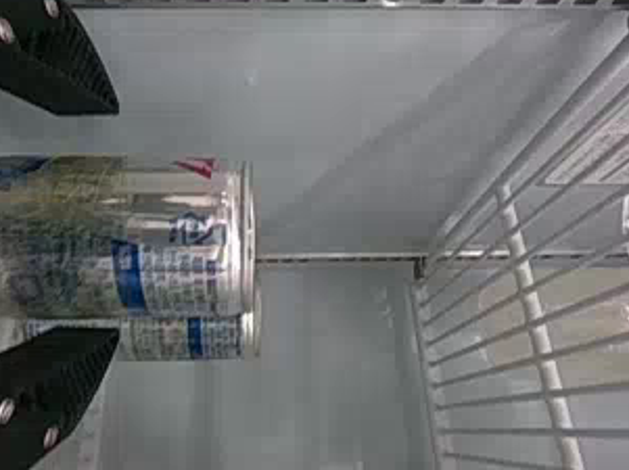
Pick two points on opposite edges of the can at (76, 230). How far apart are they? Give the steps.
True span: about 4.8 cm
Edge pixels: (76, 157), (76, 316)
Span in the image = 316 - 157 = 159 px
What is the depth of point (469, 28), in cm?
17.6
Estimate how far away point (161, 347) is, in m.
0.25
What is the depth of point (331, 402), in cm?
39.7
